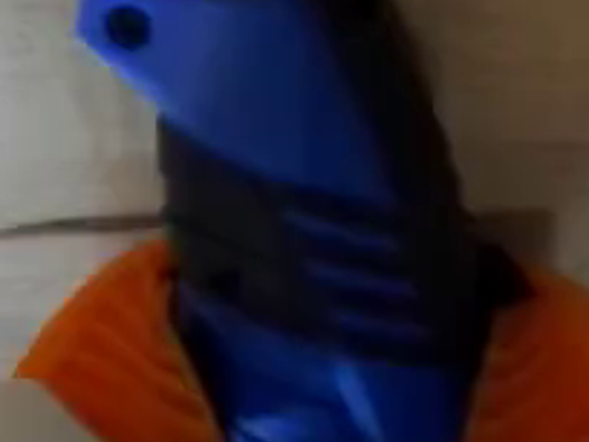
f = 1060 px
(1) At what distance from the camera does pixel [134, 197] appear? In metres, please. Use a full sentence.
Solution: The camera is separated from pixel [134, 197] by 0.202 m.
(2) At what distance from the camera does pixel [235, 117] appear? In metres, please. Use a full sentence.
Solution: The camera is separated from pixel [235, 117] by 0.176 m.
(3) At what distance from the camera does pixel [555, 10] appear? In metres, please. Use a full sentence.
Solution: The camera is separated from pixel [555, 10] by 0.189 m.
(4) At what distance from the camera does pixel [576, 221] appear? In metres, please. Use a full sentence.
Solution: The camera is separated from pixel [576, 221] by 0.206 m.
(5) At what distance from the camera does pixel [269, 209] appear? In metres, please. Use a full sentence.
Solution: The camera is separated from pixel [269, 209] by 0.176 m.
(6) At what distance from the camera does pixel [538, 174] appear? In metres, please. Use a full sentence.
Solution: The camera is separated from pixel [538, 174] by 0.201 m.
